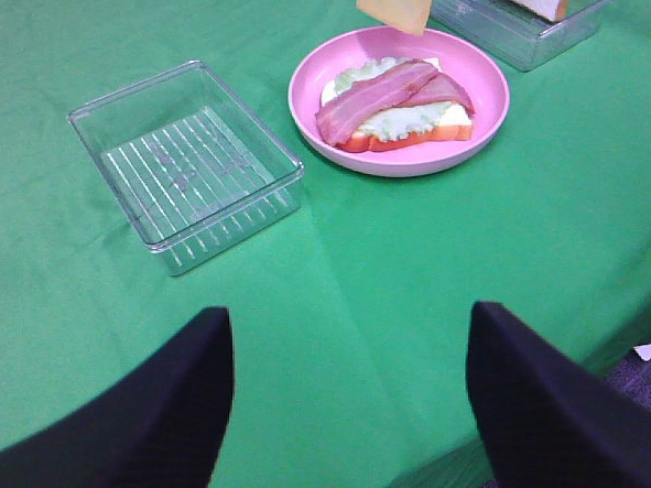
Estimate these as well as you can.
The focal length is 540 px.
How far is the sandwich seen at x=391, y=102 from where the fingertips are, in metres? Close to 0.410 m.
